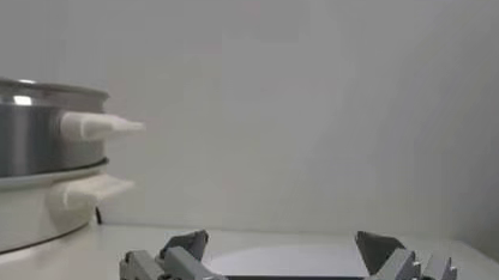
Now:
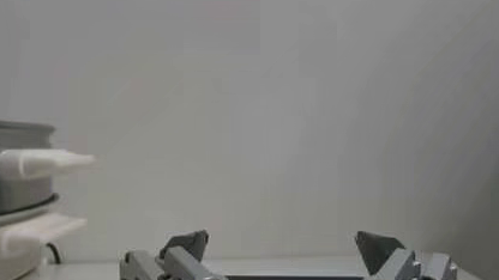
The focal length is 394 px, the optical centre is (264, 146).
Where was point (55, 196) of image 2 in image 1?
[106, 160]
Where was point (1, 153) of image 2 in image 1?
[65, 115]
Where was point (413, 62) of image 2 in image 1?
[458, 48]
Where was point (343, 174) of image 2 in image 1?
[377, 157]
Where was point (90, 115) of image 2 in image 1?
[134, 85]
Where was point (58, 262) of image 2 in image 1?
[100, 223]
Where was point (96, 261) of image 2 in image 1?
[132, 224]
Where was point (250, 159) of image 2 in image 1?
[285, 137]
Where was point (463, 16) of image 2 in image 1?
out of view
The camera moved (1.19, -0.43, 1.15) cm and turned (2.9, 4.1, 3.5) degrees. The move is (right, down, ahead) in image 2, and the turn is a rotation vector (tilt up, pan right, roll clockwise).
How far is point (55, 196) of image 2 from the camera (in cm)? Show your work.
Same point in image 1: (106, 160)
Lens distortion: small
Corrected for the turn = (106, 160) rotated by (-2.9, -4.1, -3.5) degrees = (73, 192)
Parallax in x = 73 - 55 = 18 px
Pixels from centre = 73 - 264 = -191 px
Depth = (focal length * move right - pixels from centre * move ahead) / parallax = (394 * 1.19 - (-191) * 1.15) / 18 = (468.86 - (-219.65)) / 18 = 688.51 / 18 = 38.3 cm
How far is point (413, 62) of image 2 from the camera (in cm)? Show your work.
Same point in image 1: (458, 48)
Lens distortion: small
Corrected for the turn = (458, 48) rotated by (-2.9, -4.1, -3.5) degrees = (417, 61)
Parallax in x = 417 - 413 = 4 px, too small to triangulate
Estimated depth: about 65.6 cm
